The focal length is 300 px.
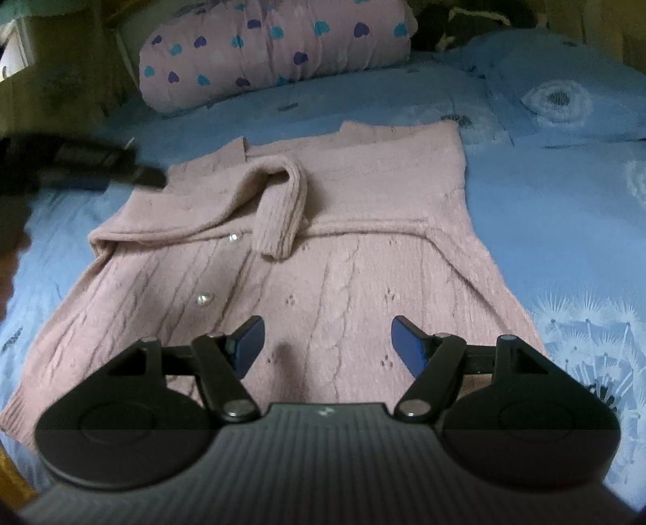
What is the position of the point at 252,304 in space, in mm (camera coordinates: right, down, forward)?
(-53, 39, 208)

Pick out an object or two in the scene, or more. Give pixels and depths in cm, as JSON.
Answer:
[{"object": "rolled pink heart-print quilt", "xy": [274, 52], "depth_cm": 68.2}, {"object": "blue pillow", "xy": [565, 101], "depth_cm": 28.7}, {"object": "pink cardigan", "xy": [334, 291], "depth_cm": 20.3}, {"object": "bed", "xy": [565, 250], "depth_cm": 17.9}]

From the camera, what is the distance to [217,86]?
0.762 metres

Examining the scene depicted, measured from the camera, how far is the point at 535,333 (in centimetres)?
12.8

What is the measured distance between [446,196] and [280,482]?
0.759 feet

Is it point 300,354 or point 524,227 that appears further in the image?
point 524,227

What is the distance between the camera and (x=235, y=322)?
19.6 cm

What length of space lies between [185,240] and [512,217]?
0.310 metres

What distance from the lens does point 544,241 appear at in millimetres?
192

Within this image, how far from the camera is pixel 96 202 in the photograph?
476mm

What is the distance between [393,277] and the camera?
200 millimetres

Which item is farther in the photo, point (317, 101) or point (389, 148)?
point (317, 101)

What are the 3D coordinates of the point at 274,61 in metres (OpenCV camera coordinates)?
(-0.143, -0.514, 0.702)

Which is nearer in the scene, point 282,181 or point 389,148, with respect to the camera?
point 282,181

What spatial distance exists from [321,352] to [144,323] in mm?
156

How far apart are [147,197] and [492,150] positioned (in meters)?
0.410

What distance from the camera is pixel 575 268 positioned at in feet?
0.542

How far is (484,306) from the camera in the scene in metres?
0.166
